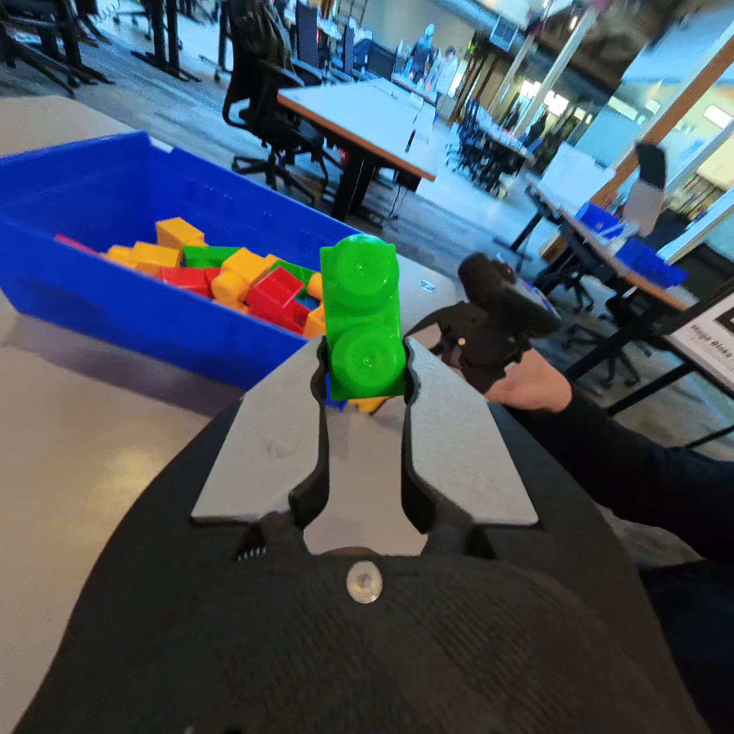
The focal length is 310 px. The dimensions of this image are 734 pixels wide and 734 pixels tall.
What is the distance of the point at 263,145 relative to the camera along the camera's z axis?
1.871 m

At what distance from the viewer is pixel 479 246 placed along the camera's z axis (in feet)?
11.061

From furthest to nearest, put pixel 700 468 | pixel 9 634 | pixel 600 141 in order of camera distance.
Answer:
pixel 600 141
pixel 700 468
pixel 9 634

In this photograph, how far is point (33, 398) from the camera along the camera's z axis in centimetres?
22.2

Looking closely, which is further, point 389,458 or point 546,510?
point 389,458

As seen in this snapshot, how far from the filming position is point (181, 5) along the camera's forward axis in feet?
15.466

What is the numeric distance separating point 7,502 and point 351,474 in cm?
22.2

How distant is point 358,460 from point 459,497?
233 millimetres

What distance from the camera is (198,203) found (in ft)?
1.194

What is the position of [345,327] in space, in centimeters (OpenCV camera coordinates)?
(-0.9, -1.5, 11.9)

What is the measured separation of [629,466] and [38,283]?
0.630 m

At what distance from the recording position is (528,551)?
57mm

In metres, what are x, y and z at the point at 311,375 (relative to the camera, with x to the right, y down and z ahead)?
(-0.019, 0.003, 0.104)

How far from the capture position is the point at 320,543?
9.19 inches

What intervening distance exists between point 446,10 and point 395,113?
4.646 meters

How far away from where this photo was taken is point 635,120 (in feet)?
14.837

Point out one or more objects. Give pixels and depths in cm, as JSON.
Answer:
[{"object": "green two-stud block", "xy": [361, 314], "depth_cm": 11.7}, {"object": "dark sleeve", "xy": [635, 476], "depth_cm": 40.0}, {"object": "blue bin", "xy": [119, 309], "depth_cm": 23.0}]

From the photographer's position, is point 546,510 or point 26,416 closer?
point 546,510
